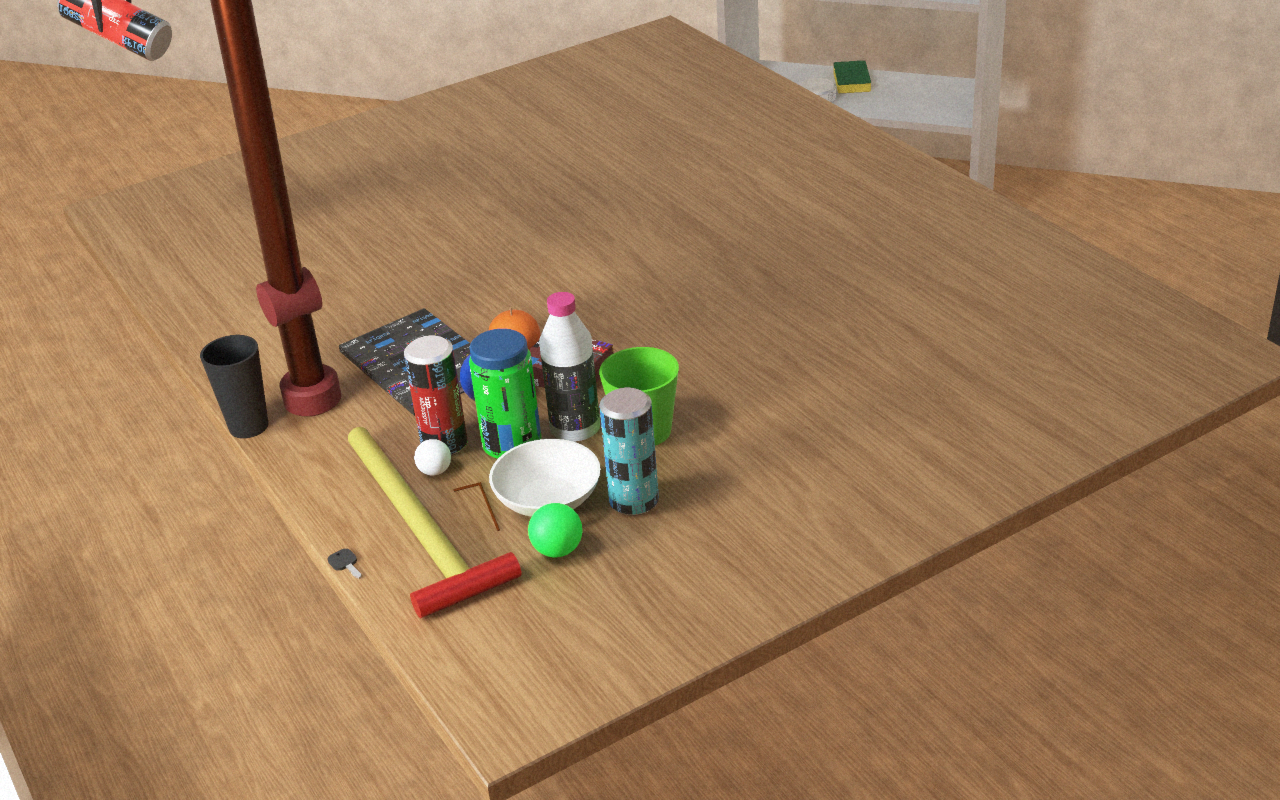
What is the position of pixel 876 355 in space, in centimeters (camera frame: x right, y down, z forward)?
(28.0, -5.3, 190.9)

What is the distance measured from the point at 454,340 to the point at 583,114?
2.116 ft

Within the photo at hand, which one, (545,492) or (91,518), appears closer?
(545,492)

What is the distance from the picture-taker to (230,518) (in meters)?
3.02

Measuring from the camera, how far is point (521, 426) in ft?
5.78

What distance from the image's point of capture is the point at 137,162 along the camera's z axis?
4260 mm

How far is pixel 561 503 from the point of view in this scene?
166.8 cm

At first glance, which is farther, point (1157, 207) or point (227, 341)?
point (1157, 207)

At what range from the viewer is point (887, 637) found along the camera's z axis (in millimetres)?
2649

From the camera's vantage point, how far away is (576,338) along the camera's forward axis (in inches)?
68.63

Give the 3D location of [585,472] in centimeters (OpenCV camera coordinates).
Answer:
(-5.9, 7.8, 173.9)

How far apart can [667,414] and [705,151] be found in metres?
0.70

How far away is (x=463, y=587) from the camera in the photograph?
5.233 feet

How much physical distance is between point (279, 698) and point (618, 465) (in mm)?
1200

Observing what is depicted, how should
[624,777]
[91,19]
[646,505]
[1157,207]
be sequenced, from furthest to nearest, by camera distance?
[1157,207] > [624,777] > [91,19] > [646,505]

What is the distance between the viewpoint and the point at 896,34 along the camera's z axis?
383.5 cm

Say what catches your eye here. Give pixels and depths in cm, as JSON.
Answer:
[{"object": "cup", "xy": [237, 383], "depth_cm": 180.7}, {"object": "can", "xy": [122, 25], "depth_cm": 196.2}]

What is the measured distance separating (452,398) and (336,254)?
1.681 ft
